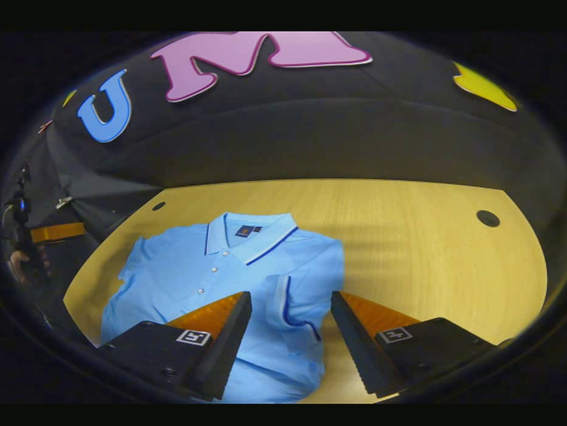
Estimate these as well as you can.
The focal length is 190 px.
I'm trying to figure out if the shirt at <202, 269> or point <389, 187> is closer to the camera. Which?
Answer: the shirt at <202, 269>
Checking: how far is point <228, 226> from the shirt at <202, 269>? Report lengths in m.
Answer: roughly 0.107 metres
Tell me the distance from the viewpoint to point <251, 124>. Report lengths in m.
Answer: roughly 0.320 metres
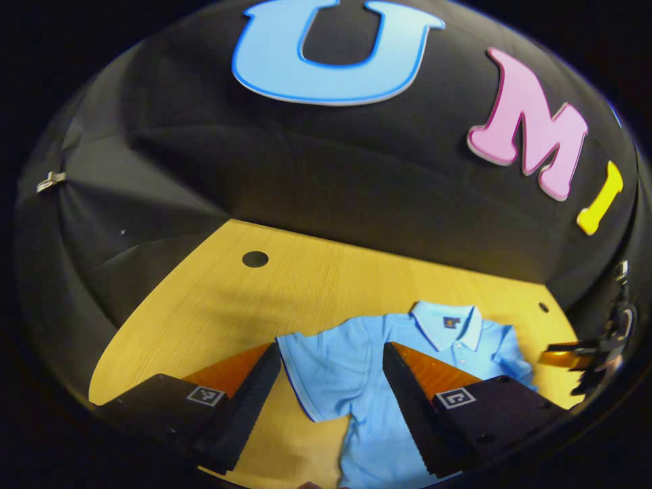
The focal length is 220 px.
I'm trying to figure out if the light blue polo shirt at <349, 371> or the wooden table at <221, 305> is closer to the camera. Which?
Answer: the light blue polo shirt
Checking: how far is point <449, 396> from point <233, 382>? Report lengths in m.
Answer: roughly 0.104 metres
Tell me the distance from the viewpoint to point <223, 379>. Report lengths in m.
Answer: roughly 0.086 metres
